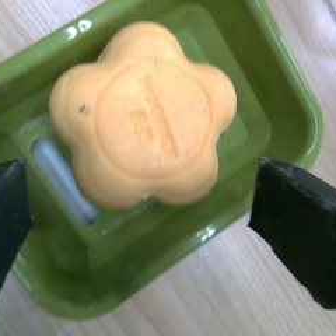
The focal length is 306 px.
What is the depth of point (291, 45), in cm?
15.2
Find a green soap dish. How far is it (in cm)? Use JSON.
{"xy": [291, 90], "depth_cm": 11.2}
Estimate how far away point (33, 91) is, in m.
0.113
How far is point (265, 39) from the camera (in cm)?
11.0
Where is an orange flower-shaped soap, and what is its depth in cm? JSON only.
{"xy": [143, 117], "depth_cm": 7.9}
